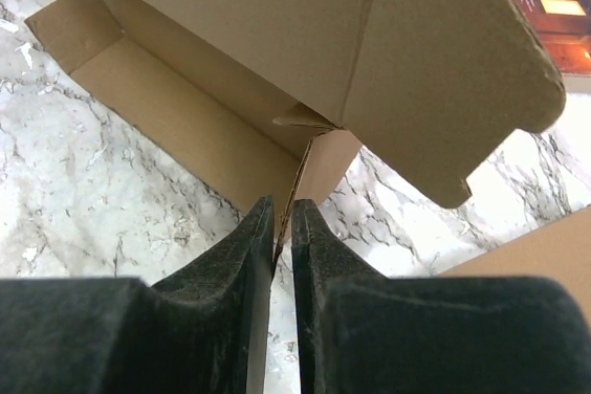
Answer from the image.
**Question:** Which vertical edge of the picture, left or right, is nearest to the paper box at (586, 252)?
**Answer:** right

**Question:** To set a cup down as far from the dark red-brown rectangular paperback book at (578, 14) as possible, which side of the image should it go on, right or left?
**Answer:** left

